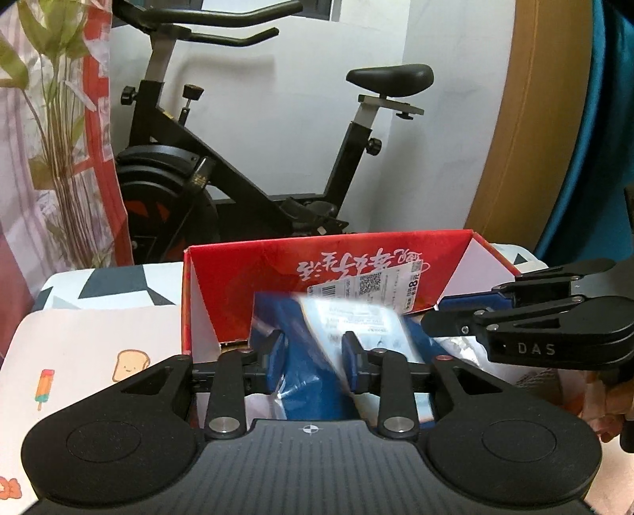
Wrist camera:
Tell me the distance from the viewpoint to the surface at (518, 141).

about 20 in

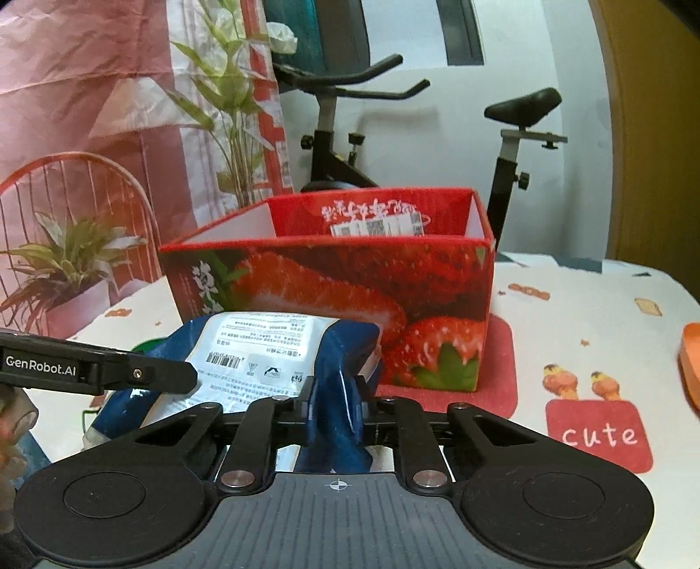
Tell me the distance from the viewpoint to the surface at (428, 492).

about 2 in

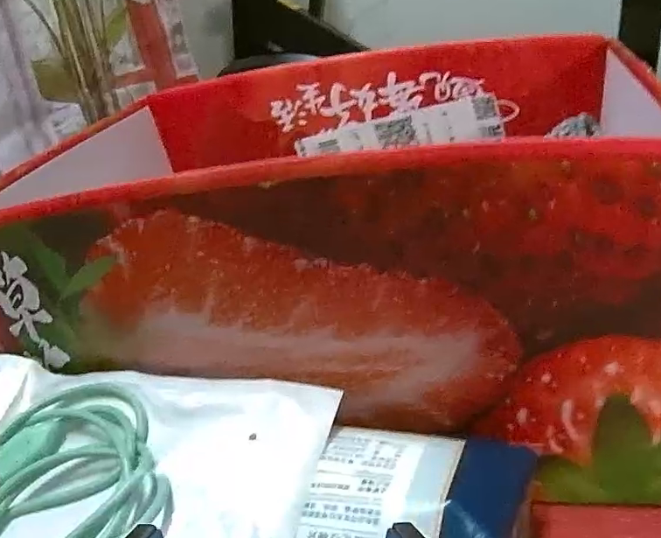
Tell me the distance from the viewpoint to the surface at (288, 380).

about 9 in

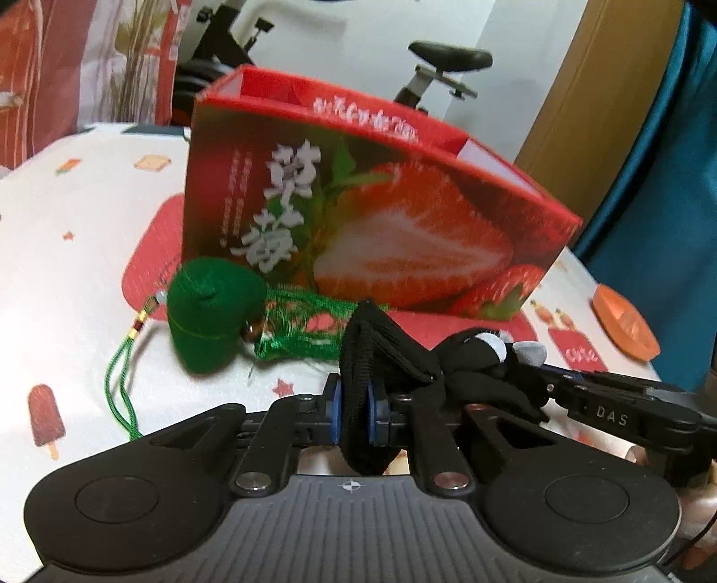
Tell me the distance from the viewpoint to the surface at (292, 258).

about 8 in

